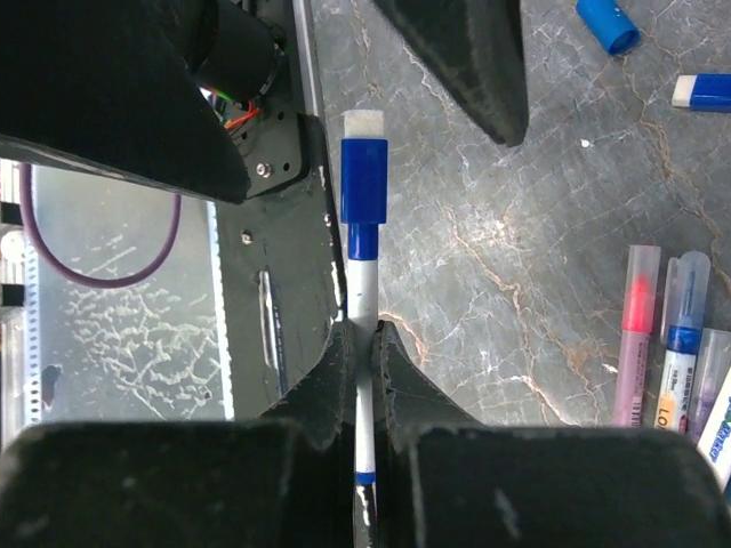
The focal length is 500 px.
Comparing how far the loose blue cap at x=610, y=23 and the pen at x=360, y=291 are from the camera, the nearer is the pen.
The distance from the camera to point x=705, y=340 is 8 inches.
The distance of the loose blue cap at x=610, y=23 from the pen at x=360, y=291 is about 7 inches.
